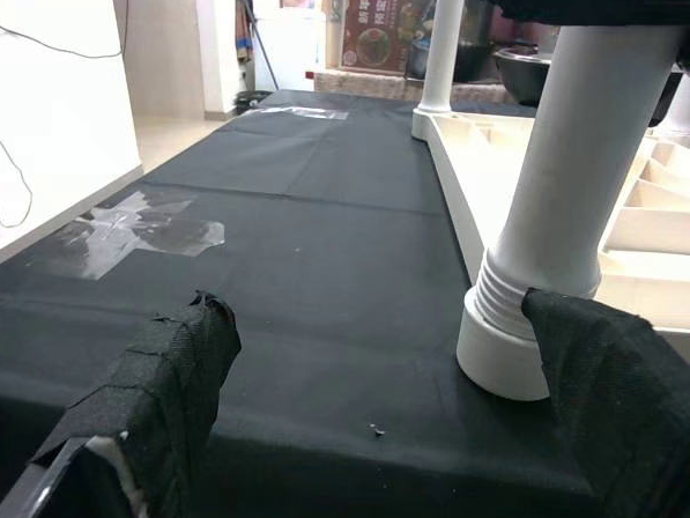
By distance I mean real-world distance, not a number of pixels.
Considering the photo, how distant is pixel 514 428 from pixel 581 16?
15.7 centimetres

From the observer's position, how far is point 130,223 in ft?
1.211

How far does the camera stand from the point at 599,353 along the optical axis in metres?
0.077

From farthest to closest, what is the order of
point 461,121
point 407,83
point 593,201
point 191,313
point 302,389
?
point 407,83, point 461,121, point 302,389, point 593,201, point 191,313

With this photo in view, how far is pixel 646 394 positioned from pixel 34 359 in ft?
0.835

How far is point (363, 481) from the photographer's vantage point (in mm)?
187

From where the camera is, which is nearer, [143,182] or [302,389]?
[302,389]

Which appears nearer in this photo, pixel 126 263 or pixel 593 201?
pixel 593 201

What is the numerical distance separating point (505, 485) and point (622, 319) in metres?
0.127

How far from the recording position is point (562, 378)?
89mm

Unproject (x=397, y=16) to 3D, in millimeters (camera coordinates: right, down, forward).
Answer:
(137, -633, 1242)

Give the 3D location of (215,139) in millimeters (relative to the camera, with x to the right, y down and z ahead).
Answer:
(-161, -149, 596)

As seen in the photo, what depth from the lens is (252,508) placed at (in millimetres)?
196

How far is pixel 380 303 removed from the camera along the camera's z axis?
0.289m

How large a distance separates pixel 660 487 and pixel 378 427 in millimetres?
147

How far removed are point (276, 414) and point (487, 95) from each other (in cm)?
120.0

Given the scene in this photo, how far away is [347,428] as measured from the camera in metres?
0.199

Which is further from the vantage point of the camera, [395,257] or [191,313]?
[395,257]

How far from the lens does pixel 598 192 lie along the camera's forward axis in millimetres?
175

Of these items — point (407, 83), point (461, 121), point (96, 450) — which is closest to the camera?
point (96, 450)

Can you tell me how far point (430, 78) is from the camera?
0.648 m

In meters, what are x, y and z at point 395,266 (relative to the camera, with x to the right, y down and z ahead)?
(0.036, 0.006, 0.332)

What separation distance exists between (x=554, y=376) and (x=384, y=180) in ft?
1.349
